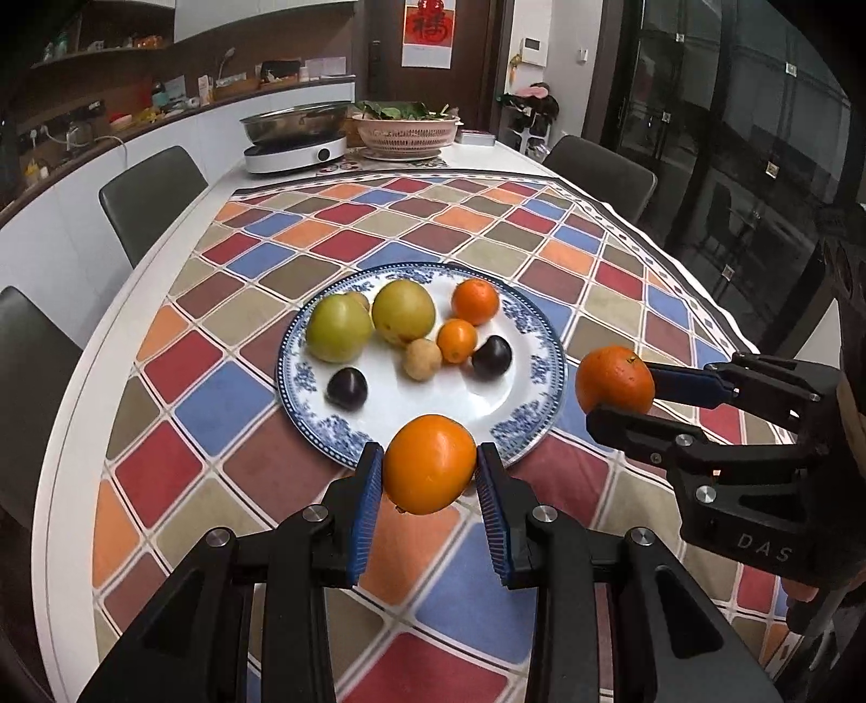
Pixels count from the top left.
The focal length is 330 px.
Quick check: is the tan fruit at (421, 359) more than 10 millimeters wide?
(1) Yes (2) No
(1) Yes
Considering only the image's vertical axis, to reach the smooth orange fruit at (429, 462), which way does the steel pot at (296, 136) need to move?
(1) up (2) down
(2) down
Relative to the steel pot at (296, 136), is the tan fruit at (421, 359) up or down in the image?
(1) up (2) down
(2) down
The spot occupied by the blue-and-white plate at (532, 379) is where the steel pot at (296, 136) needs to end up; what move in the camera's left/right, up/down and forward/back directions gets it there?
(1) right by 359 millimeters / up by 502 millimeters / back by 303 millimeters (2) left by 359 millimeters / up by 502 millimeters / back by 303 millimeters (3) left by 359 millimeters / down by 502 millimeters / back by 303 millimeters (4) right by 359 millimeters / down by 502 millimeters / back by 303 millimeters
(4) right by 359 millimeters / down by 502 millimeters / back by 303 millimeters
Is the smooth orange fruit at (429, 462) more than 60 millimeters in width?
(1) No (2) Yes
(1) No
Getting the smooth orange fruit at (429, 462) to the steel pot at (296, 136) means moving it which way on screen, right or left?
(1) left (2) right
(1) left
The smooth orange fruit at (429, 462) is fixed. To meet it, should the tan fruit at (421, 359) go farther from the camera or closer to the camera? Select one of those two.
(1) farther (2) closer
(2) closer
